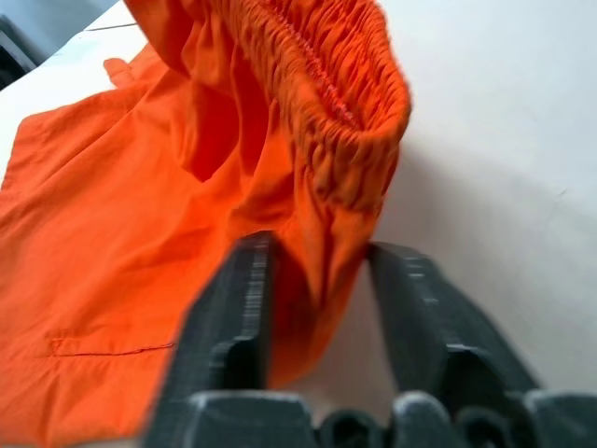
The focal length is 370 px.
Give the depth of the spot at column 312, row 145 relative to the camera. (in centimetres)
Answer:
7.7 cm.
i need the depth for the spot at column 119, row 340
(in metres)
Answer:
0.154 m.
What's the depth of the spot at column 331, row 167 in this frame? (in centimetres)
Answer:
7.5 cm.
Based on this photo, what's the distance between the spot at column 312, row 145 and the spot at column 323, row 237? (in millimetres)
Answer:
21 mm.
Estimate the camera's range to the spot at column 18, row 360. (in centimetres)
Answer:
16.2 cm.
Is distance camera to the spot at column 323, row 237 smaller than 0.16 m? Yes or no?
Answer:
Yes.
